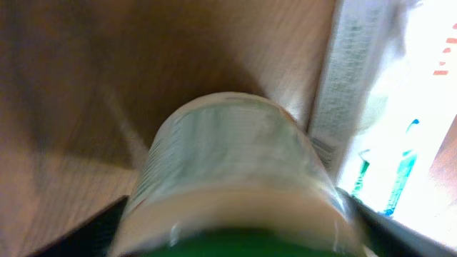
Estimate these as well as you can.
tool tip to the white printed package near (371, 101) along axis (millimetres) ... 15
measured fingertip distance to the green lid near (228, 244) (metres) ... 0.043
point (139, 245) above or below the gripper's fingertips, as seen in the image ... below
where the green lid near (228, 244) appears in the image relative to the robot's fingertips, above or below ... below
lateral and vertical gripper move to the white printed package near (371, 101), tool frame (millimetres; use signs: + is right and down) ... 57, -43
